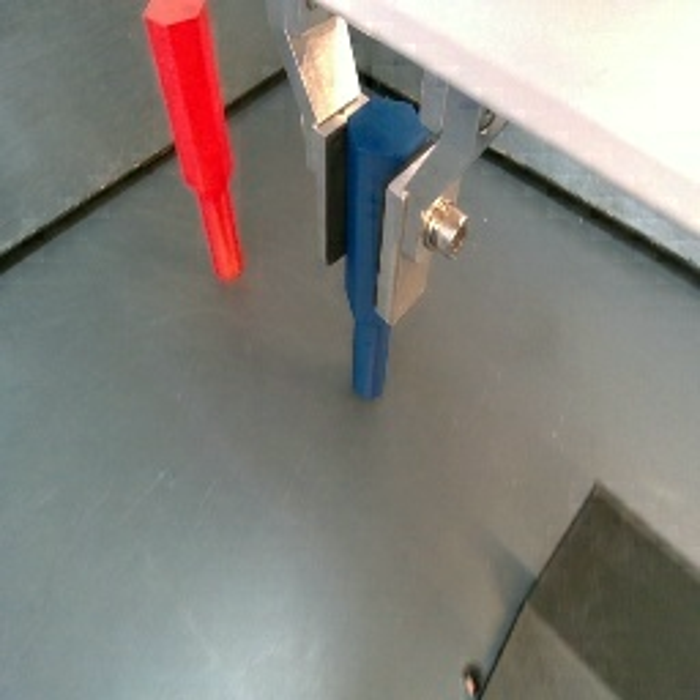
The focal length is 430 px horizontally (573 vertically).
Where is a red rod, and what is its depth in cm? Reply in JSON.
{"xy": [179, 31], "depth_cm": 15.1}
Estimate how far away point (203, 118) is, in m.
0.172
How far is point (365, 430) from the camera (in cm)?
18.9
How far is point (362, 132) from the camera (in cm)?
13.1
